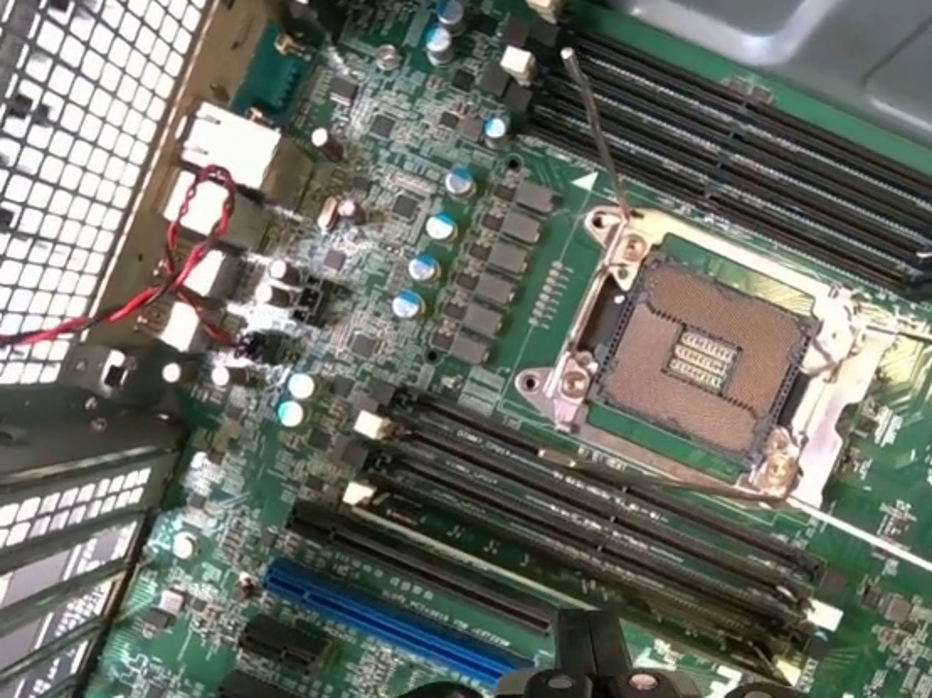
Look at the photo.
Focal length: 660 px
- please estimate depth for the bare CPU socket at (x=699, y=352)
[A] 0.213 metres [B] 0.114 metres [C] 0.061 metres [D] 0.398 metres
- A
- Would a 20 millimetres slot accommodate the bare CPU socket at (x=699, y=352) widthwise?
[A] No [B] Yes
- A
